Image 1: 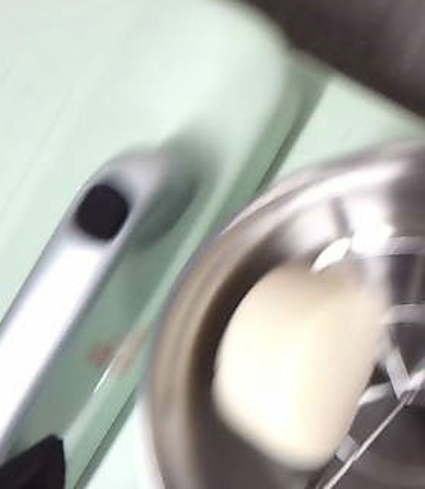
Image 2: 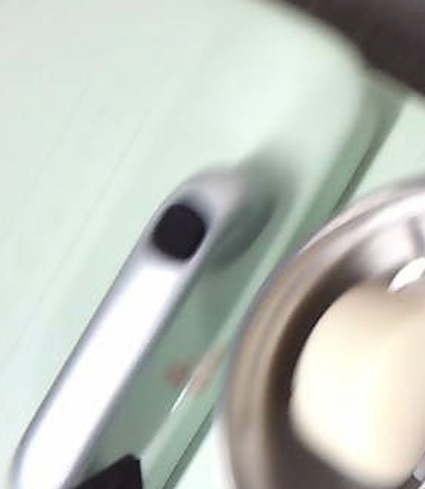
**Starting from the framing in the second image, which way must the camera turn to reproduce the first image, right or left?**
Right.

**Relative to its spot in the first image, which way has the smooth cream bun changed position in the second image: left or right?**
Right.

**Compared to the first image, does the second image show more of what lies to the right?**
No.

